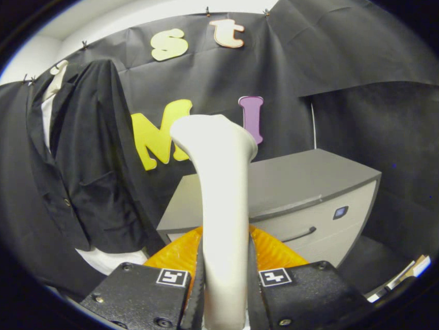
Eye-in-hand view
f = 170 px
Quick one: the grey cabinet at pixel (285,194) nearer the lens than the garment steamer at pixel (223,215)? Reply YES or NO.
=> NO.
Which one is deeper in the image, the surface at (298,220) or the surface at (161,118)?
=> surface at (161,118)
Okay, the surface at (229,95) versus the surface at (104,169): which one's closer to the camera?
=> surface at (104,169)
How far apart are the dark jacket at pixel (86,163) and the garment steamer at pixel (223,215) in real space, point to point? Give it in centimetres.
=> 36.7
